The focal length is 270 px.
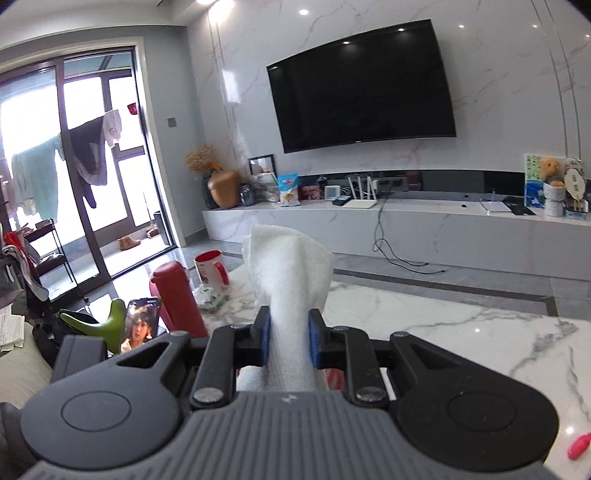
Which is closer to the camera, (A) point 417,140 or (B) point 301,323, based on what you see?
(B) point 301,323

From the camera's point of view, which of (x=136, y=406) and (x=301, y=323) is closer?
(x=136, y=406)

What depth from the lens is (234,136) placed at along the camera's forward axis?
93.85 inches

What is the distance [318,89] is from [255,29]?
2.994ft

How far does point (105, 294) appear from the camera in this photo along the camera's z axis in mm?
2068

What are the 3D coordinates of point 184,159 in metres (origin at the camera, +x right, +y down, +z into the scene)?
(-1.085, -0.920, 2.601)

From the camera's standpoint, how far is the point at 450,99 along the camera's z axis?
1.149 meters

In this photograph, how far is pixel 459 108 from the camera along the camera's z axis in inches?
47.46

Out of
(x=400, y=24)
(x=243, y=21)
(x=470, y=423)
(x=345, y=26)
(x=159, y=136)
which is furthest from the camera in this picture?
(x=159, y=136)

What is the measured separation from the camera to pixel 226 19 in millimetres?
1852

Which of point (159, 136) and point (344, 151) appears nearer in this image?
point (344, 151)

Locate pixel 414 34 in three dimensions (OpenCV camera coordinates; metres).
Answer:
(0.692, -1.195, 1.077)

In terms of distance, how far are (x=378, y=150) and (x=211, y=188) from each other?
1493 mm

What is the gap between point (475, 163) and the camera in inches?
50.83

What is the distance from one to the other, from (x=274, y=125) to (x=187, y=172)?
1.119 m

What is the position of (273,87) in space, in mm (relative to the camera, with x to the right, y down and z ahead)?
(-128, -1191, 1800)

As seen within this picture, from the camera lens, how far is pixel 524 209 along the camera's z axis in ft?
3.583

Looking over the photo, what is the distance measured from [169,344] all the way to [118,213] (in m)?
3.490

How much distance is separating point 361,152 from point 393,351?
6.012 ft

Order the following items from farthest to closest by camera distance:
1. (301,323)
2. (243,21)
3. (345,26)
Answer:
(243,21)
(345,26)
(301,323)

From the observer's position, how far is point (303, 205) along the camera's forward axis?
79.01 inches

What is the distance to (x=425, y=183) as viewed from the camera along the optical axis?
155.5cm

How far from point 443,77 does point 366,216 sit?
959 mm
